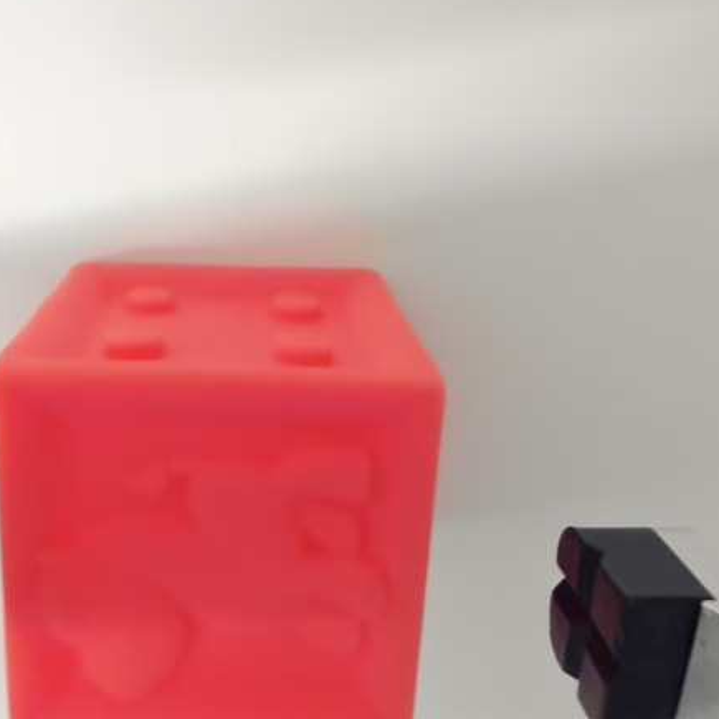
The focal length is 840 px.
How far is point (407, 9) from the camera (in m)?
0.132
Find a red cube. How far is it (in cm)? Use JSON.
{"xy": [219, 433], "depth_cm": 10.0}
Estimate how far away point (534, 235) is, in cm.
14.3
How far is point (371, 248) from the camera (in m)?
0.144
